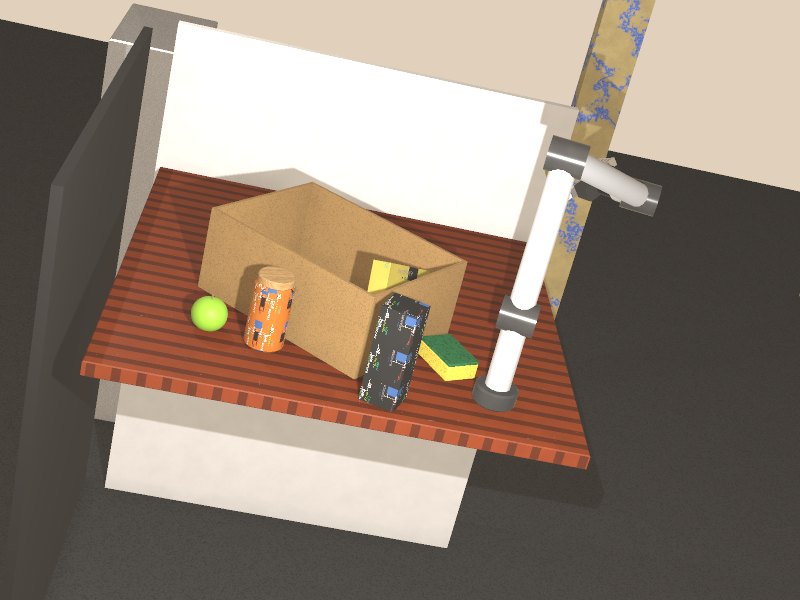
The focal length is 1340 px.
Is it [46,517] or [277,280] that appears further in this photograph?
[46,517]

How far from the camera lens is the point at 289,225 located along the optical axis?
2.758 meters

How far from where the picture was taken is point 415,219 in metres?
3.165

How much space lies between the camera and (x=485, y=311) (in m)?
2.803

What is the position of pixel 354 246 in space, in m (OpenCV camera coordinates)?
(-0.093, -0.109, 2.733)

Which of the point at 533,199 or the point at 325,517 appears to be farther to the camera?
the point at 325,517

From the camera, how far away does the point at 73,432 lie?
9.801 feet

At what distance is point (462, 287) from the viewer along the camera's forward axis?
113.54 inches

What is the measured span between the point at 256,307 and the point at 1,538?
3.997ft

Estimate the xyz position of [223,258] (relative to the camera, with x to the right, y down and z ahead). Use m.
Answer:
(-0.337, -0.079, 2.548)

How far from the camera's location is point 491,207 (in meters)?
3.156

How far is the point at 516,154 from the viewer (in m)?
3.098

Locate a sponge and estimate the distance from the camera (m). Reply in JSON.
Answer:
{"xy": [448, 357], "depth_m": 2.501}

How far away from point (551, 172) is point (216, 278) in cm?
69.2

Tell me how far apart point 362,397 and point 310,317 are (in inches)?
7.61

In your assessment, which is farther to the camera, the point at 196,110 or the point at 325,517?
the point at 325,517

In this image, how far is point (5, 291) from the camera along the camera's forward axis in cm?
428.2

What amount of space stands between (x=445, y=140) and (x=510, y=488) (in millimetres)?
1274
